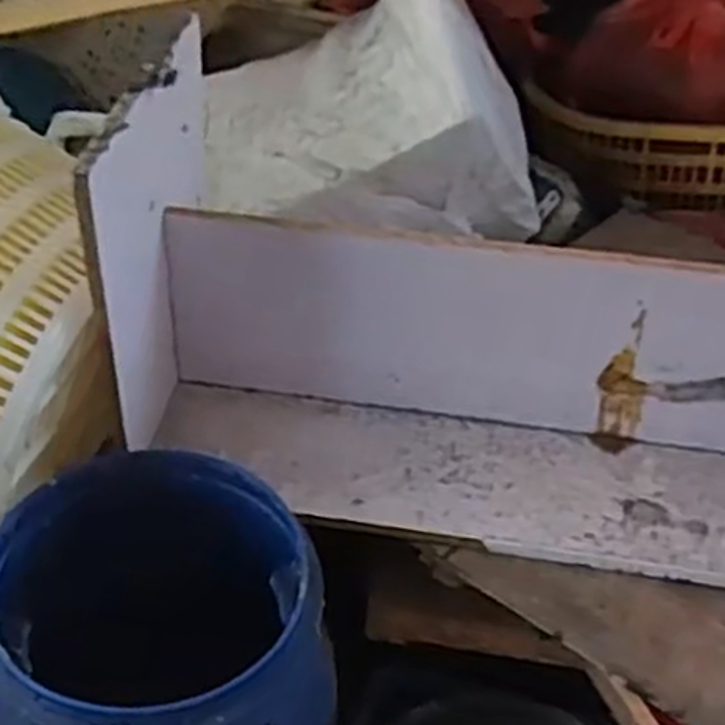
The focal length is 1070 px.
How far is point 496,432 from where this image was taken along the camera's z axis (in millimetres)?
1355

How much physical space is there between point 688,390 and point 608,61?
0.788 meters

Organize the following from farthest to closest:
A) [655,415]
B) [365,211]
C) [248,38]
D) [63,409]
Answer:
[248,38]
[365,211]
[655,415]
[63,409]

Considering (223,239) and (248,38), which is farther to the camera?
(248,38)

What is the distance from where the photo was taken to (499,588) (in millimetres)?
1155

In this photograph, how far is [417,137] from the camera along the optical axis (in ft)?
4.596

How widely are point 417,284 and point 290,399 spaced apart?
9.25 inches

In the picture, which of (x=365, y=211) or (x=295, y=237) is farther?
(x=365, y=211)

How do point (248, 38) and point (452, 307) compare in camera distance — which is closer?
point (452, 307)

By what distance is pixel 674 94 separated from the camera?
1843 mm

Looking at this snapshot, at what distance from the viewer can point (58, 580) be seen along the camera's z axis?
116.8cm

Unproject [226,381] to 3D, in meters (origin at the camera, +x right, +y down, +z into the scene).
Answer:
(-0.174, 0.025, 1.366)

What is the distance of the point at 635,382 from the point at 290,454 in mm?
416

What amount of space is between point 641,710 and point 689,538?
23.0 centimetres

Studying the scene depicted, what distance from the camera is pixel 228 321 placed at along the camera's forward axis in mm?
1324

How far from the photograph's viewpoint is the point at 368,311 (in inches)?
50.98

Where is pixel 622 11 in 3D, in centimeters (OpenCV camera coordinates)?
(42.1, -56.3, 187.3)

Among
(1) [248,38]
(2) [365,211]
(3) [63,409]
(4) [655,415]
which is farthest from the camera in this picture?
(1) [248,38]

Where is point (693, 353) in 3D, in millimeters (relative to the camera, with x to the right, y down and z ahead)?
(373, -7, 1252)

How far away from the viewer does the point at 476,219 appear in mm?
1547

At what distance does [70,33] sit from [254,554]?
1.144m

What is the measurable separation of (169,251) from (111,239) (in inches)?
8.49

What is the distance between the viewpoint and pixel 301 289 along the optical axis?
129.4 centimetres
